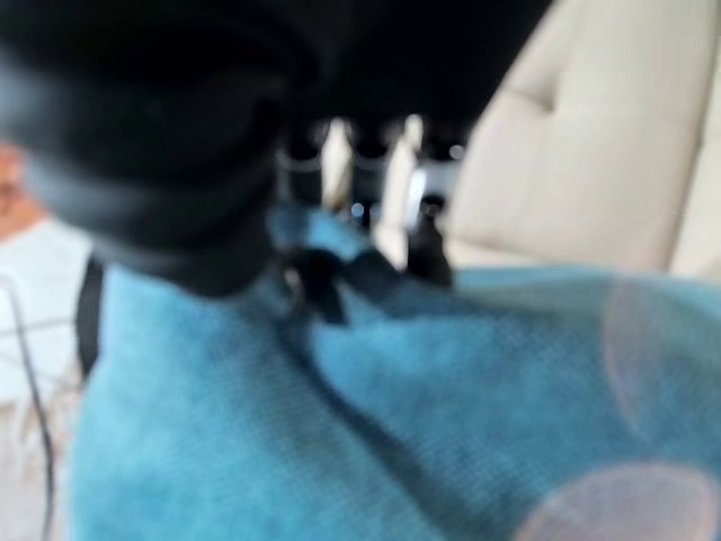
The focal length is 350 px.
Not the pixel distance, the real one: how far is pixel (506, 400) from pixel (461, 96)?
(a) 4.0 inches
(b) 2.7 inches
b
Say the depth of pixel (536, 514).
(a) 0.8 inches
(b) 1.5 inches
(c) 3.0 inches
c
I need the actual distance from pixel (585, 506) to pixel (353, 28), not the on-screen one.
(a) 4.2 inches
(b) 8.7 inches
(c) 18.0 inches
a
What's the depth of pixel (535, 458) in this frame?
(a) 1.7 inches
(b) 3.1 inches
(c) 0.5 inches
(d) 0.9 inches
b
